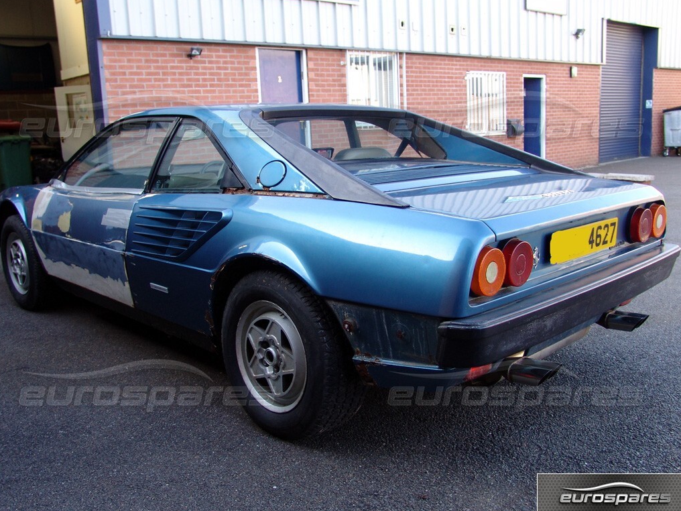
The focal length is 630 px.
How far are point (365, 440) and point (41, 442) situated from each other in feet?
4.51

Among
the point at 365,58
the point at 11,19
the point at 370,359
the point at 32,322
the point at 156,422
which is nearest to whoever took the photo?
the point at 370,359

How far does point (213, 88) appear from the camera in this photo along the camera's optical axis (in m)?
8.53

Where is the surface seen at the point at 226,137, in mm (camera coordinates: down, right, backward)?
(-530, -513, -2831)

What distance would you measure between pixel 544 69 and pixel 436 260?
13.3 metres

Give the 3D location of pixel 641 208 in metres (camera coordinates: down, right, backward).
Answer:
(-0.21, 1.35, -2.85)

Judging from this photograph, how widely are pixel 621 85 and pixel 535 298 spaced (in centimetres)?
1748

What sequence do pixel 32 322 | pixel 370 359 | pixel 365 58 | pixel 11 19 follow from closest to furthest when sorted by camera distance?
pixel 370 359, pixel 32 322, pixel 365 58, pixel 11 19

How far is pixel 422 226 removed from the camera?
2.13 meters

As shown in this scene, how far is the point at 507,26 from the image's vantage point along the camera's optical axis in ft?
42.1

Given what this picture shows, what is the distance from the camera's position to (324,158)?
259 centimetres

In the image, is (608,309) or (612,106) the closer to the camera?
(608,309)

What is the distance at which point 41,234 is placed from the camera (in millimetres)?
4075

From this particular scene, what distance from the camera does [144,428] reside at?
276 centimetres

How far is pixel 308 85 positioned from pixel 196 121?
22.4ft

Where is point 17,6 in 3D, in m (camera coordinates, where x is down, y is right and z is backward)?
(-6.67, -8.65, -16.82)

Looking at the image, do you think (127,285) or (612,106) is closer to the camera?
(127,285)

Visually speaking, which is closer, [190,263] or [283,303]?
[283,303]

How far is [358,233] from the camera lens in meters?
2.24

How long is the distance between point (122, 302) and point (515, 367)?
2.18m

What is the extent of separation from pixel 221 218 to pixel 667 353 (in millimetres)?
2524

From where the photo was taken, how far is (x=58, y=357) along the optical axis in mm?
3642

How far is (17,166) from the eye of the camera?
1071 cm
